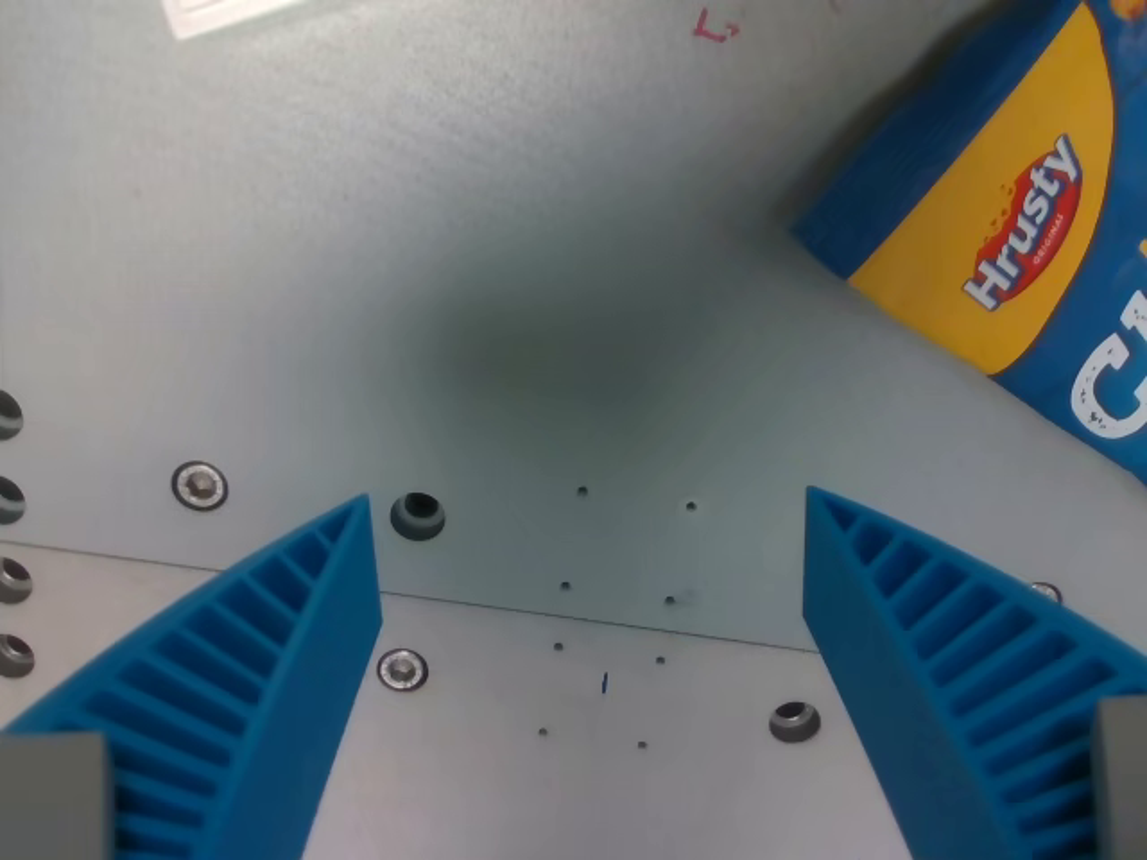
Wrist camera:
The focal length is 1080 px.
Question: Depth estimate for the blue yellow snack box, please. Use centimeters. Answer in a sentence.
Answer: I'd estimate 28.7cm.

